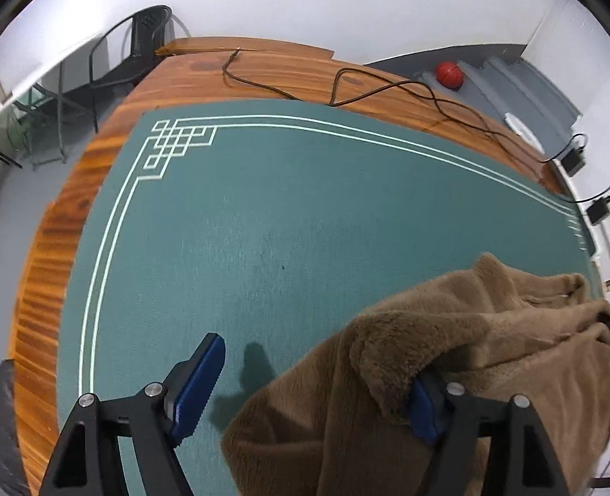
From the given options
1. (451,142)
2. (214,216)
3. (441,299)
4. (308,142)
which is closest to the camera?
(441,299)

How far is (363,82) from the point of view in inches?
12.24

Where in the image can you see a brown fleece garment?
(454,360)

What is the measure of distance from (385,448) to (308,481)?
42 mm

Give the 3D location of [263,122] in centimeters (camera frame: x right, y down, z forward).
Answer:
(-4.0, -12.3, 22.9)

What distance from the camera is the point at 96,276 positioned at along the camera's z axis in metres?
0.142

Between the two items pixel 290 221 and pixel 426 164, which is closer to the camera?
pixel 290 221

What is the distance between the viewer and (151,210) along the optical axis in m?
0.172

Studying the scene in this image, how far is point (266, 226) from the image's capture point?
0.178 meters

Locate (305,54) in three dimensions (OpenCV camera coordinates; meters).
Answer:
(0.004, -0.960, 0.997)

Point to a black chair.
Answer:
(134,48)

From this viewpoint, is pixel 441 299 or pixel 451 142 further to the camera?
pixel 451 142

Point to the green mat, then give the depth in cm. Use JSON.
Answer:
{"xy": [267, 235], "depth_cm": 17.5}

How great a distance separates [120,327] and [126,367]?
0.089 feet

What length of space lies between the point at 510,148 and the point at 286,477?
538 millimetres

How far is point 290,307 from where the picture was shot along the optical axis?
6.12 inches

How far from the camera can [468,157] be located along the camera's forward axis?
0.879 ft

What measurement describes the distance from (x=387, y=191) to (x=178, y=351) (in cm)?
20.1

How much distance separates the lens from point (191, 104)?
235mm

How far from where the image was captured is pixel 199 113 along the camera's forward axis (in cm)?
22.8

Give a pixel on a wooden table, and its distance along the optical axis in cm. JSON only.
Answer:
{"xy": [288, 71], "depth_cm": 29.7}
